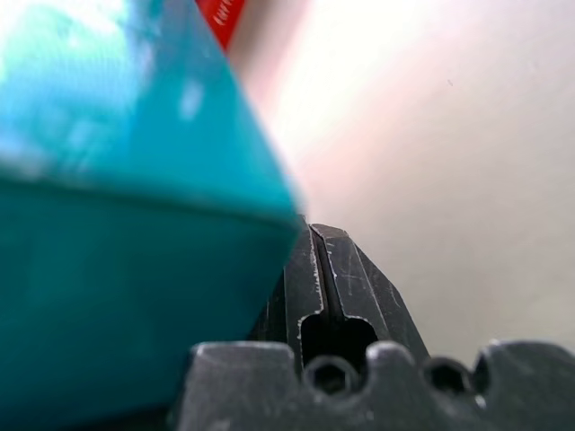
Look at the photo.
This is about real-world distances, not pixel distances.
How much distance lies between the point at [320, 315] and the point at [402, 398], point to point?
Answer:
roughly 0.019m
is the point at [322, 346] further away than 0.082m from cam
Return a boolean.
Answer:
false
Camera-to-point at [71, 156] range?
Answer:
roughly 0.071m
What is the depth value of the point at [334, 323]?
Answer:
roughly 0.062m
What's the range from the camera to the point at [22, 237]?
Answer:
roughly 0.064m
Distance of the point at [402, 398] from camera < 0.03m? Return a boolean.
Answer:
false
